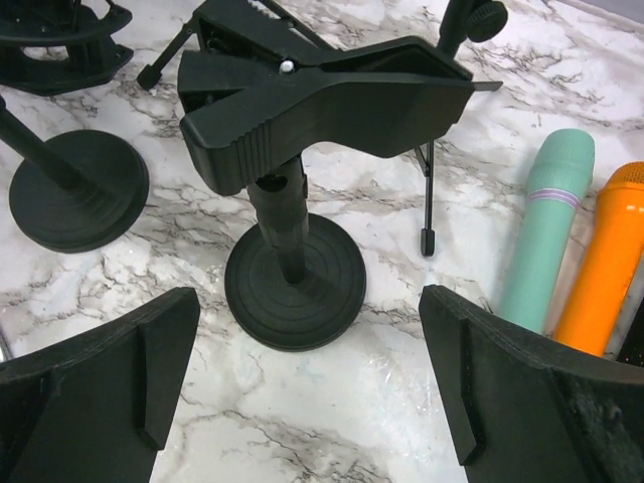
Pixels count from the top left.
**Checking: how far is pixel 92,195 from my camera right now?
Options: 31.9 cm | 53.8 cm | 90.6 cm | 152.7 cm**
31.9 cm

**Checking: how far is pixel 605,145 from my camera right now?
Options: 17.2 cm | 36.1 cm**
36.1 cm

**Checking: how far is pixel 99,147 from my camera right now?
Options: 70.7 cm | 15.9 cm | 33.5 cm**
33.5 cm

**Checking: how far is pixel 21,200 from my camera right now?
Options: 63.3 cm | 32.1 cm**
32.1 cm

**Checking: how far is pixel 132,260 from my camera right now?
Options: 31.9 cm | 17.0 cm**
31.9 cm

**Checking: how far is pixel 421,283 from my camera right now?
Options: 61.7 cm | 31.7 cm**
31.7 cm

